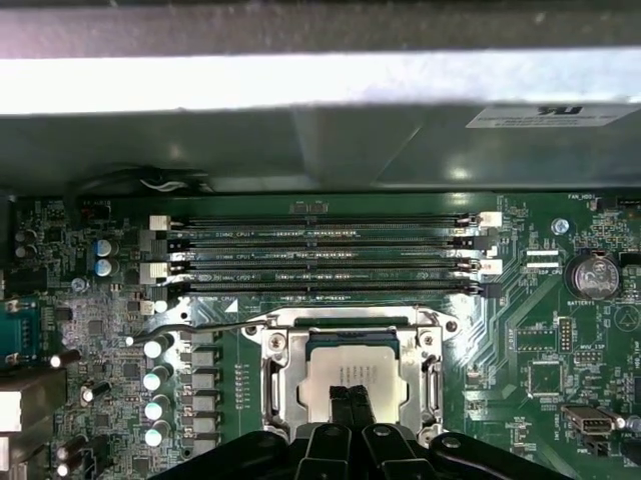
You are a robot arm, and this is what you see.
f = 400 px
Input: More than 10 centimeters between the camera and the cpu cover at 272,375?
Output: Yes.
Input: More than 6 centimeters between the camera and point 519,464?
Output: Yes.
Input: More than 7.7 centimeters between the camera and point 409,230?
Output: Yes.
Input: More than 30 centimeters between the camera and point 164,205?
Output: No.
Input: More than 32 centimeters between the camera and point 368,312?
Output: No.
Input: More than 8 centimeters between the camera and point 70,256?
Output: Yes.
